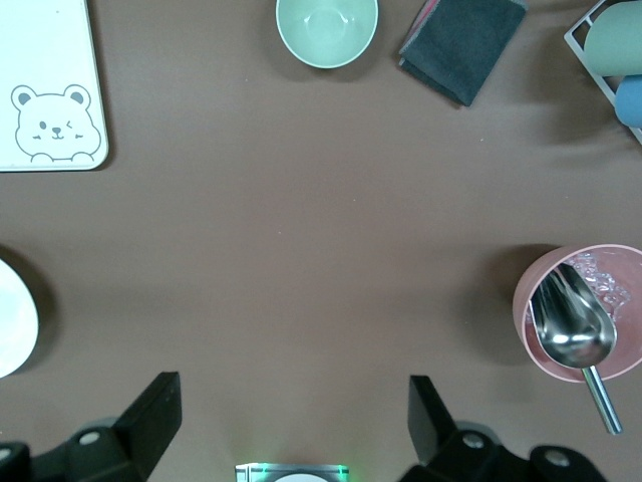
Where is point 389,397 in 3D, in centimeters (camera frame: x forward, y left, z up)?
(63.1, -10.8, -25.2)

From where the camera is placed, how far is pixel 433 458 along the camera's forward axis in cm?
10.0

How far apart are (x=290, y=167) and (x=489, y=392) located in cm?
47.9

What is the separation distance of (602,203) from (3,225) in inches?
34.38

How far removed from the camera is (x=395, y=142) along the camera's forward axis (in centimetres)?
53.7

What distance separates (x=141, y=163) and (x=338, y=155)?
0.905ft

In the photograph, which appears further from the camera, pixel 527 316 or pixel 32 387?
pixel 32 387

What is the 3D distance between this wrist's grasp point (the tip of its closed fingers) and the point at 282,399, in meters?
0.510

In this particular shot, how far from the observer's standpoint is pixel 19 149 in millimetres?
533

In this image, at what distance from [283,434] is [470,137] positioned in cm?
55.2

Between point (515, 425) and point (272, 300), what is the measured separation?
0.457 metres

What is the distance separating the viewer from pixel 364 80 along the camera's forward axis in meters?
0.518

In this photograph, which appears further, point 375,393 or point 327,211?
point 375,393

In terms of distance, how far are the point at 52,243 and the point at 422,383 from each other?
614mm

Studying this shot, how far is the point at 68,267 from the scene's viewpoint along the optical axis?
0.577m

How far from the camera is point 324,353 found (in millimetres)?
613

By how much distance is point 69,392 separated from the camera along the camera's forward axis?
2.054 feet

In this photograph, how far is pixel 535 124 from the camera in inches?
20.98

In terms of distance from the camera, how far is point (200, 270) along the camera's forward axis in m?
0.579

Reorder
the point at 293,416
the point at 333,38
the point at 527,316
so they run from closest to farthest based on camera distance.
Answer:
the point at 333,38 → the point at 527,316 → the point at 293,416

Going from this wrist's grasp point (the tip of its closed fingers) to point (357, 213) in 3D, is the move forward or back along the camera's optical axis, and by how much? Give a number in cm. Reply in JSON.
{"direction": "forward", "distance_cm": 39.7}

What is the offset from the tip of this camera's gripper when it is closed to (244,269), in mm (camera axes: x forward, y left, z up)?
(416, 107, 20)

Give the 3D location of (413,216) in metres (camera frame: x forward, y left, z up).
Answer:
(0.562, -0.131, 0.038)

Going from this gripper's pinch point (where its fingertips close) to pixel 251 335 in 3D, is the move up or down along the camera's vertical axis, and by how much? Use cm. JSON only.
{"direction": "down", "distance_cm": 8.5}

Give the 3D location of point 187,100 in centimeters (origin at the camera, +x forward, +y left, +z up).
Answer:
(52.3, 18.5, 19.2)

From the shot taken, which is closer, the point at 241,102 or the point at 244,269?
the point at 241,102

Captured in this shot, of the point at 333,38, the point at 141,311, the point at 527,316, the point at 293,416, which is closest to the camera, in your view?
the point at 333,38
